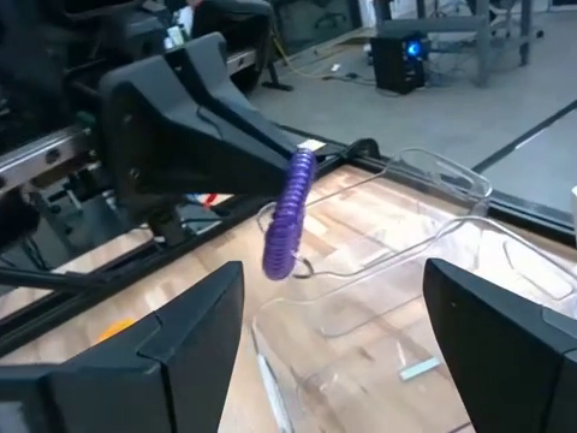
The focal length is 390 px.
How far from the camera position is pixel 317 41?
5483 millimetres

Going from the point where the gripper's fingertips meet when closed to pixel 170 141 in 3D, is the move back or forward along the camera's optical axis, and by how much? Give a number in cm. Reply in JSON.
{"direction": "forward", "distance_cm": 4.7}

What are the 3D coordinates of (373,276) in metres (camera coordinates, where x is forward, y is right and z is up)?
(0.509, 0.112, -0.078)

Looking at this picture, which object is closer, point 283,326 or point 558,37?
point 283,326

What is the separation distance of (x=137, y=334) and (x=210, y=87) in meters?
0.124

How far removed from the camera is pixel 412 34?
11.139 feet

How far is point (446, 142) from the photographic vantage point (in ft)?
8.494

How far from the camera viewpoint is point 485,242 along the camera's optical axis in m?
0.502

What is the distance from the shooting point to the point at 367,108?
352.2cm

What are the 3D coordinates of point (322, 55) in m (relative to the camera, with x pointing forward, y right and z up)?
(5.427, 0.485, 2.244)

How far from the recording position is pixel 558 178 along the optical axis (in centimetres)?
194.3

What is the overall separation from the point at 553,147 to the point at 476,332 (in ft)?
8.628

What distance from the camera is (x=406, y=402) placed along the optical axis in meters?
0.360

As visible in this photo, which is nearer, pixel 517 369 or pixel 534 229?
pixel 517 369

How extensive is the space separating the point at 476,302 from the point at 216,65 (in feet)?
0.467

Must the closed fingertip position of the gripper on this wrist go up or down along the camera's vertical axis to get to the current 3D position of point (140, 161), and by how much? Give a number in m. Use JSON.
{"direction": "up", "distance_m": 0.040}

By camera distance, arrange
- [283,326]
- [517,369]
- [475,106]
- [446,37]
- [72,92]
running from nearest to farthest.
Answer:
[517,369] → [72,92] → [283,326] → [475,106] → [446,37]

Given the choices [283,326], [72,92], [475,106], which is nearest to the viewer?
[72,92]

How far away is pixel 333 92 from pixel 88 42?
433.0 centimetres

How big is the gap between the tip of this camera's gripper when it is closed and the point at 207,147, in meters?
0.077

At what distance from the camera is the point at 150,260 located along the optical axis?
0.653 m

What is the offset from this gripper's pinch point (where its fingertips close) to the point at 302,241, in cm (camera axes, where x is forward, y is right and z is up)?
(50.8, 0.7, -2.1)

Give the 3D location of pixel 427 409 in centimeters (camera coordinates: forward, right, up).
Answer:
(34.9, 12.6, -17.5)

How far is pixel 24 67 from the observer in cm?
15.8

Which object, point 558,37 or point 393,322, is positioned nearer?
point 393,322

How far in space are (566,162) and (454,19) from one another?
1754 mm

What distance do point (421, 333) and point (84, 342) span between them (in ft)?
1.496
